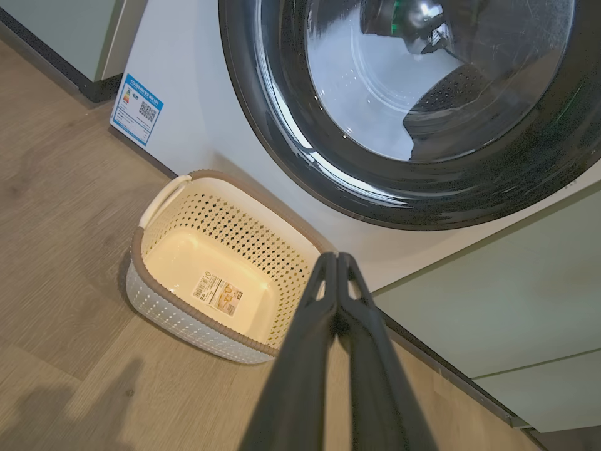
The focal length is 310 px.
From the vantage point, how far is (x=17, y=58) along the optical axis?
0.59 metres

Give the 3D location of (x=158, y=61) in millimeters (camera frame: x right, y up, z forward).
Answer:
(-210, 243, 467)

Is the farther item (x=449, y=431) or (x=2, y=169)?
(x=449, y=431)

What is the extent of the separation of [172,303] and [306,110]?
307mm

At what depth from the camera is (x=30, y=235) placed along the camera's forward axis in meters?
0.46

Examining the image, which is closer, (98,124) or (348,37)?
(348,37)

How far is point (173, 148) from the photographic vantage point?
1.876 ft

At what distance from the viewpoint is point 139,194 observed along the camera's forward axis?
582mm

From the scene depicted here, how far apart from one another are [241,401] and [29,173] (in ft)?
1.59

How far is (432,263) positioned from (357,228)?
0.508ft

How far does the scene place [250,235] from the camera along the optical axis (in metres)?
0.59

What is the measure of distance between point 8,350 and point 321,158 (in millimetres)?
457

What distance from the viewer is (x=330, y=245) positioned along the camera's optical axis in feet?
1.95

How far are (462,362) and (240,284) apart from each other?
0.59 m

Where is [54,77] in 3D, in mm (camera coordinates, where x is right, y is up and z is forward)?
(-470, 283, 611)

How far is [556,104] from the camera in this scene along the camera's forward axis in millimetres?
317

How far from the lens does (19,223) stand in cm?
45.9

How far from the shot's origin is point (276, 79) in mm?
414

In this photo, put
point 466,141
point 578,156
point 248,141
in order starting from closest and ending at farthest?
point 578,156 < point 466,141 < point 248,141

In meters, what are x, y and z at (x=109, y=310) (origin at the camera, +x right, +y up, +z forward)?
(-0.269, -0.120, 0.463)

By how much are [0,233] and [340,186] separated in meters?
0.47

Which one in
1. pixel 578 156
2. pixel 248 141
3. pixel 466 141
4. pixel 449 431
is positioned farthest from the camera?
pixel 449 431

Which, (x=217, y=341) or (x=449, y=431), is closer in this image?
(x=217, y=341)
